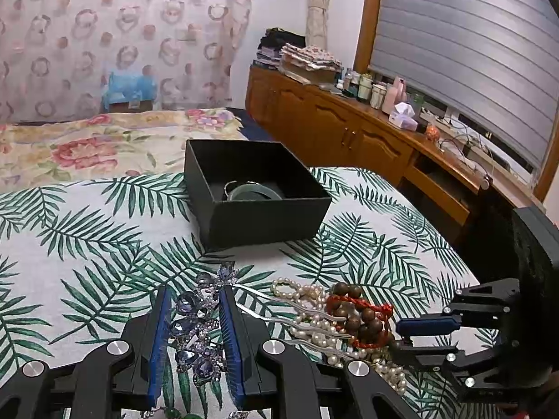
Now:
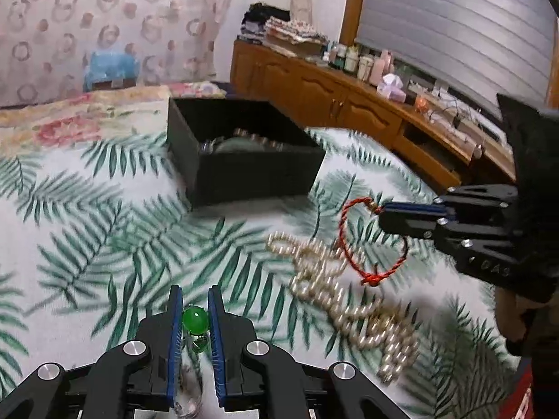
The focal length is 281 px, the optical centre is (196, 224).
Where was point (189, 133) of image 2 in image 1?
[203, 181]
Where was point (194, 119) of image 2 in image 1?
[208, 162]
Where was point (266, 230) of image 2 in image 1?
[272, 275]
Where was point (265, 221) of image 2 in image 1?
[272, 266]
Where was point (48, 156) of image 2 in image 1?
[70, 190]
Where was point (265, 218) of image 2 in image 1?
[271, 263]
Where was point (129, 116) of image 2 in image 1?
[145, 140]
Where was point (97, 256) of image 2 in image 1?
[117, 294]
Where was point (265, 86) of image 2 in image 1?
[279, 112]
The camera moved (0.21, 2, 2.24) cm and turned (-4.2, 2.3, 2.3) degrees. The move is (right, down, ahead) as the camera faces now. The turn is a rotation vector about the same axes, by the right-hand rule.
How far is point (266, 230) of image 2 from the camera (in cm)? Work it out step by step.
Same point in image 1: (272, 275)
Lens distortion: small
Corrected for the turn = (272, 275) rotated by (4.2, -2.3, -2.3) degrees = (261, 251)
Parallax in y = 251 - 230 = 21 px
Pixels from centre = 251 - 224 = 27 px
Depth = (focal length * move down - pixels from centre * move ahead) / parallax = (281 * 2 - 27 * 2.24) / 21 = (562 - 60.48) / 21 = 501.52 / 21 = 23.9 cm
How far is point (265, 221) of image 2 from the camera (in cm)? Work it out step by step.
Same point in image 1: (272, 266)
Lens distortion: small
Corrected for the turn = (272, 266) rotated by (4.2, -2.3, -2.3) degrees = (261, 242)
Parallax in y = 242 - 221 = 21 px
Pixels from centre = 242 - 224 = 18 px
Depth = (focal length * move down - pixels from centre * move ahead) / parallax = (281 * 2 - 18 * 2.24) / 21 = (562 - 40.32) / 21 = 521.68 / 21 = 24.8 cm
